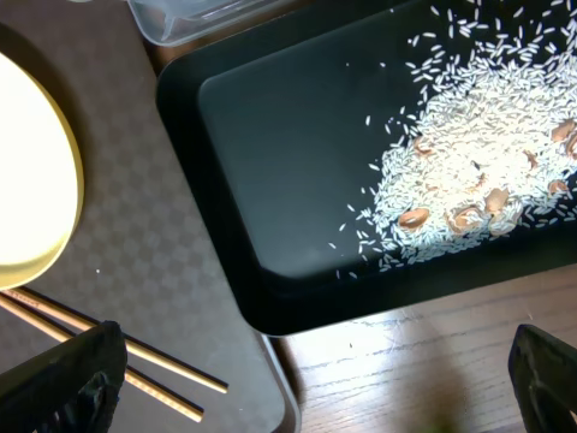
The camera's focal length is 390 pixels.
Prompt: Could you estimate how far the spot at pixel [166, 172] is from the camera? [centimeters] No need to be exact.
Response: around 29 centimetres

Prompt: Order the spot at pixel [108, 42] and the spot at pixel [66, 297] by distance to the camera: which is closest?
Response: the spot at pixel [108, 42]

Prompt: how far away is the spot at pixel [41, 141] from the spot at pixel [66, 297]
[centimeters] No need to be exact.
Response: around 13 centimetres

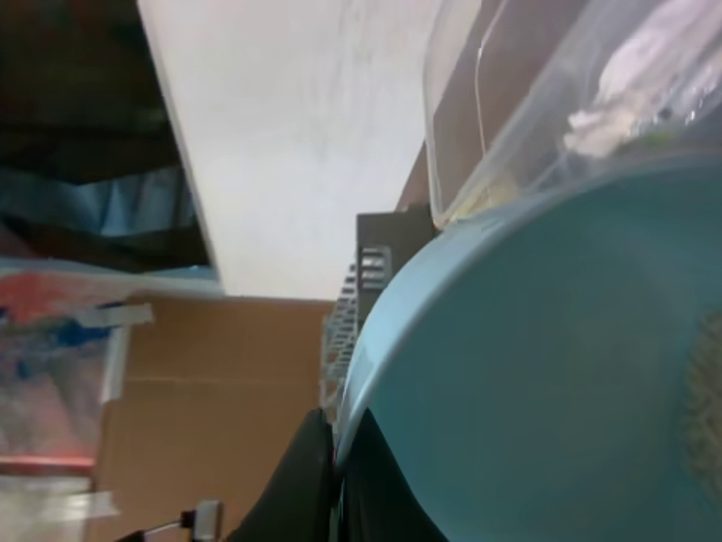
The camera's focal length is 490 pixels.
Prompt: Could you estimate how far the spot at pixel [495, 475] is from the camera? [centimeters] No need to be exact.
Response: around 14 centimetres

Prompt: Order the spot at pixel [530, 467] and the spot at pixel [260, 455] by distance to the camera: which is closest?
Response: the spot at pixel [530, 467]

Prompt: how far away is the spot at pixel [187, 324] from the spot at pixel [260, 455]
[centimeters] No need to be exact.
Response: around 37 centimetres

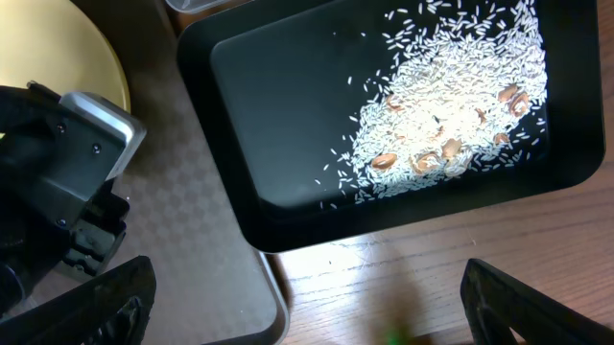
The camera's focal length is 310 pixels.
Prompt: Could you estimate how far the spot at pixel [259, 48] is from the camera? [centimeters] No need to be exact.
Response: around 25 centimetres

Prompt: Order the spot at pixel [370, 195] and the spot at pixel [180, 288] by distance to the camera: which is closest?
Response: the spot at pixel [370, 195]

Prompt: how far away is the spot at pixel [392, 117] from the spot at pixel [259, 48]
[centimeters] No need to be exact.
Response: around 12 centimetres

